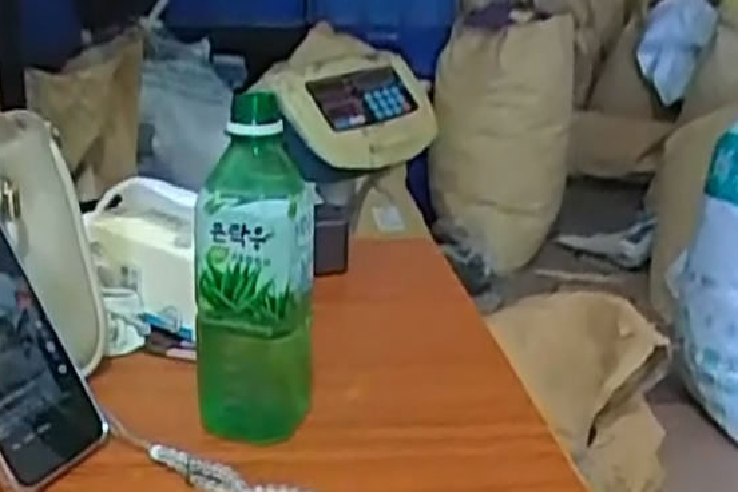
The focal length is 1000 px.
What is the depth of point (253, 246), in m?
0.55
